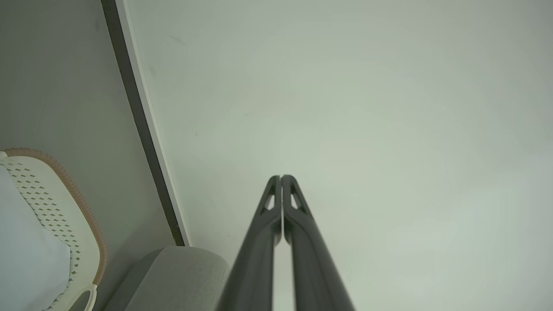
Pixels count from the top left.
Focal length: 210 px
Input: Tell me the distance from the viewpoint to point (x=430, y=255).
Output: 948 millimetres
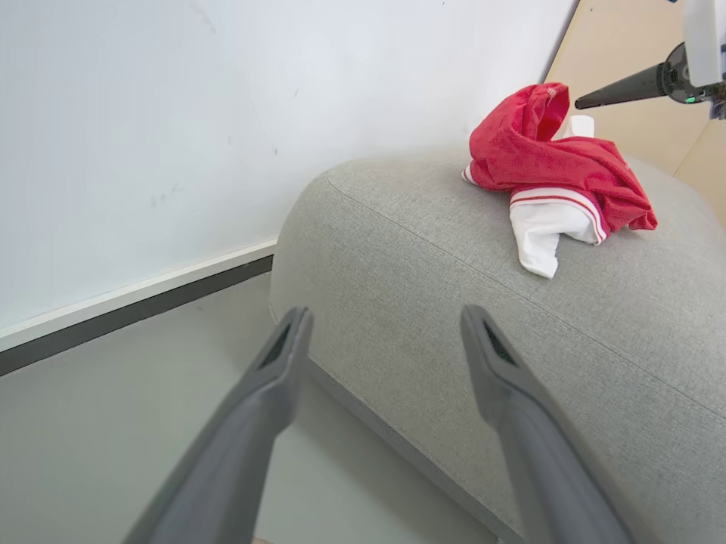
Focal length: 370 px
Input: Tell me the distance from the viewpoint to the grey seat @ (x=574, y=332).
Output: 304 millimetres
